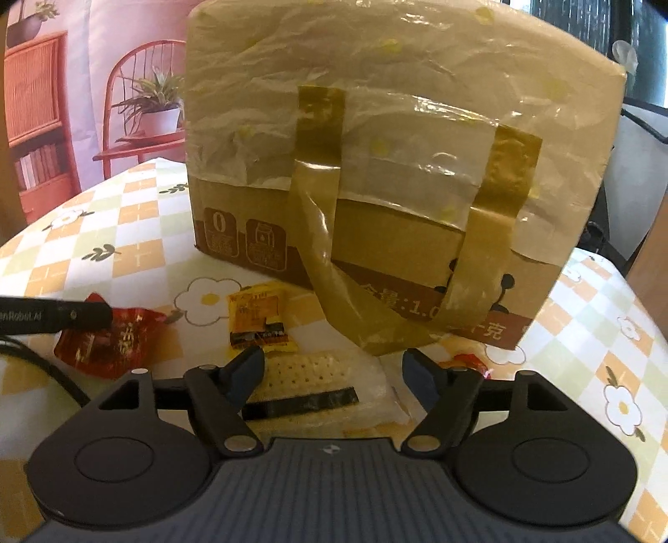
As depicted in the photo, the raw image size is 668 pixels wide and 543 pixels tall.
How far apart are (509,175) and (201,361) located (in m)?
0.214

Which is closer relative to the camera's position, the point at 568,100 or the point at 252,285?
the point at 568,100

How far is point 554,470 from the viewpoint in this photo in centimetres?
3.9

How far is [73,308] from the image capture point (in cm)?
13.8

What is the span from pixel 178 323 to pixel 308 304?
0.094m

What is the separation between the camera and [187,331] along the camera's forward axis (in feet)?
0.638

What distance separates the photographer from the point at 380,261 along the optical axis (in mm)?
205

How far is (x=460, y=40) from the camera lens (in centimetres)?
11.6

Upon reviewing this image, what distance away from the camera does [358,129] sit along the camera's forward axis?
0.164 m

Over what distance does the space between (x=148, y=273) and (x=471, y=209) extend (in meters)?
0.247

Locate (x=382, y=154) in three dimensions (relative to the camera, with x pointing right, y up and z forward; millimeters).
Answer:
(30, 70, 168)

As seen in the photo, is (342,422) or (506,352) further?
(506,352)

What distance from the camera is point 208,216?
9.25 inches

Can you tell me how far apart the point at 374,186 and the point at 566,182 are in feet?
0.388

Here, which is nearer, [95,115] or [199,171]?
[199,171]

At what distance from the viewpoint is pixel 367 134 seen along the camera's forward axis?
6.47 inches

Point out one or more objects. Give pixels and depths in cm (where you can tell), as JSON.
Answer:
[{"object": "small orange-red packet", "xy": [470, 361]}, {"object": "plastic-lined cardboard box", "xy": [397, 146], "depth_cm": 16.2}]

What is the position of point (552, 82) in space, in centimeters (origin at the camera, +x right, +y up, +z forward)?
(11.7, 10.2, 10.9)
